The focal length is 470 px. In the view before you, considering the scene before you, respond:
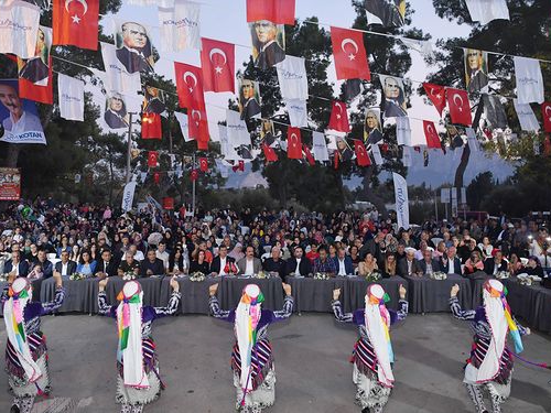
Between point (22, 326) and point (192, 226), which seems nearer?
point (22, 326)

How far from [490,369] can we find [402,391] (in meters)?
1.59

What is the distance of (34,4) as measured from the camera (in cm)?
965

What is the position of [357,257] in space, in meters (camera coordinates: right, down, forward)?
(2.06, 1.28, 12.10)

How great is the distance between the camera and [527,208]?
1416 inches

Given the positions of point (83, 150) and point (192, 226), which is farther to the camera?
point (83, 150)

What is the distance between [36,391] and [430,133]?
18.4m

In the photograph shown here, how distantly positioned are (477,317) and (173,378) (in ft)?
14.4

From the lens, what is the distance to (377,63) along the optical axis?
3045 cm

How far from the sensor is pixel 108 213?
2477 cm

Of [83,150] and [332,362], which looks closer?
[332,362]

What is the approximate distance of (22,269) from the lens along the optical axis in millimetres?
10660

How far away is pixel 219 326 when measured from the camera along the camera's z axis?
9915 mm

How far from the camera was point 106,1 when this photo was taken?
27117mm

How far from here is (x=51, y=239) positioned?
16.5 meters

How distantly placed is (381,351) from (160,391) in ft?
9.85

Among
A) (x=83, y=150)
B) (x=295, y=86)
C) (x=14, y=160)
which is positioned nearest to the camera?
(x=295, y=86)

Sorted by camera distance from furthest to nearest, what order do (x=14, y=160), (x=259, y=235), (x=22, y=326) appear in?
(x=14, y=160) > (x=259, y=235) > (x=22, y=326)

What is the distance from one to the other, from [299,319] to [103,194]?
147 feet

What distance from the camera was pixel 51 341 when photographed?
8854 mm

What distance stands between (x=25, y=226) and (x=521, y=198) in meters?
33.3

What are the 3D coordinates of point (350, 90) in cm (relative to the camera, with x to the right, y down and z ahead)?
(223, -344, 1425)

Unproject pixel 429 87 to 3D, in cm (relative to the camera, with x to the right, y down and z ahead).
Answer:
(481, -374, 1519)
